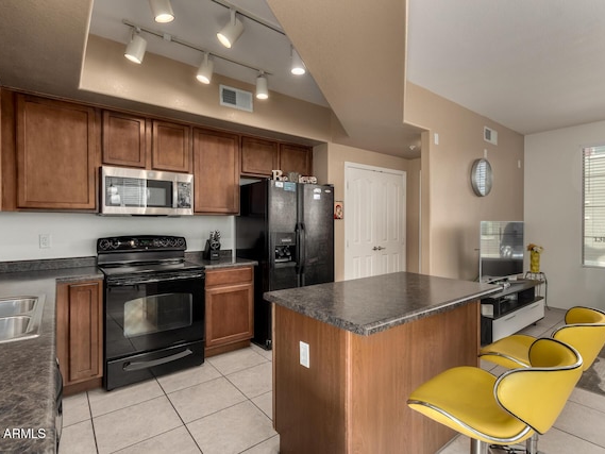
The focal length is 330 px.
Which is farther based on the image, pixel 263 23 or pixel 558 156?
pixel 558 156

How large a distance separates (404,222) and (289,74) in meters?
3.01

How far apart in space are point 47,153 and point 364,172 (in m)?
3.51

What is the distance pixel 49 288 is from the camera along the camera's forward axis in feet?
7.05

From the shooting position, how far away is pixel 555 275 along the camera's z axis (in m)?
5.13

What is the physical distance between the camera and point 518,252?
435 centimetres

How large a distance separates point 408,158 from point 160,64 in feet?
12.4

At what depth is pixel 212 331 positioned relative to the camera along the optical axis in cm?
327

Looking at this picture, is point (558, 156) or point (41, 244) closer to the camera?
point (41, 244)

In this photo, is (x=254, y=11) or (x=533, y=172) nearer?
(x=254, y=11)

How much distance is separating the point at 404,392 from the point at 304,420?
0.53 metres

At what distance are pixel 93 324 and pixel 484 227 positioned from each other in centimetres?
412

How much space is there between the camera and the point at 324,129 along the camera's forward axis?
4131mm

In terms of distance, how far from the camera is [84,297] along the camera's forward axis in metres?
2.61

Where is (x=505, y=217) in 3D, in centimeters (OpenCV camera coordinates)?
(317, -15, 509)

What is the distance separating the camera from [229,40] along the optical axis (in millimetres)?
2294

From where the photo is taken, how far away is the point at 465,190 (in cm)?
425

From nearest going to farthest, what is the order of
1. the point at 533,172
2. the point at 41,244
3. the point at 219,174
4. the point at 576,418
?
the point at 576,418 < the point at 41,244 < the point at 219,174 < the point at 533,172

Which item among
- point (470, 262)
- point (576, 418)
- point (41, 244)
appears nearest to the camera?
point (576, 418)

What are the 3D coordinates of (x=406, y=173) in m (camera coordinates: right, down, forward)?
(1.68, -0.86, 5.29)

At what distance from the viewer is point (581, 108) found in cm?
423

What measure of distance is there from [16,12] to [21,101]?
1.17m

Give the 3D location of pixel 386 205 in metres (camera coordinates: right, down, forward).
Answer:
(1.28, -0.32, 4.98)
